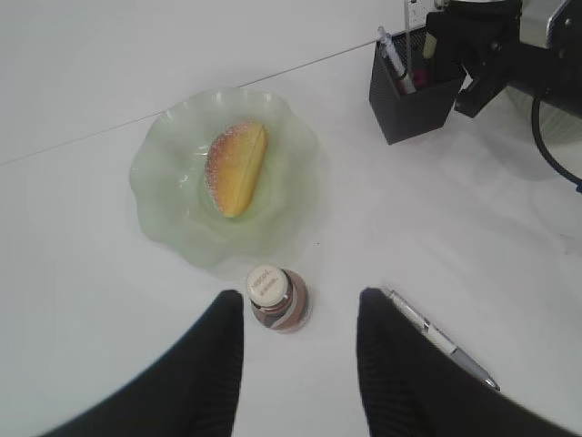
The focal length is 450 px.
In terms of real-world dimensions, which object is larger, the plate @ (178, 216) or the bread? plate
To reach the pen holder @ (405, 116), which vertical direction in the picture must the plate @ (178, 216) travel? up
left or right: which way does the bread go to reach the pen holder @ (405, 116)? right
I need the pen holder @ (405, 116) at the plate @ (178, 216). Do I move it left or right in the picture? left
